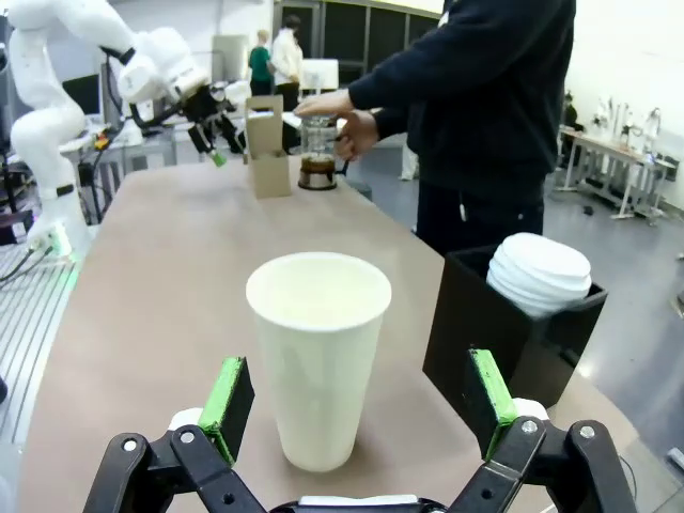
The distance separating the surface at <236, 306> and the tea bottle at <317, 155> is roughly 55.2cm.
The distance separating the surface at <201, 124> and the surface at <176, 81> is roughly 10.7cm.
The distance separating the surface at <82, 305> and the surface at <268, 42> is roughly 522.0cm.
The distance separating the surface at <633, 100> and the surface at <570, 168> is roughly 209.3cm.
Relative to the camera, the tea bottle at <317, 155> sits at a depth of 93.3cm.
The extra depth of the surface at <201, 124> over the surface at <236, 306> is 25.2cm.
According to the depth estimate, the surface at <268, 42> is 463.3cm from the camera.
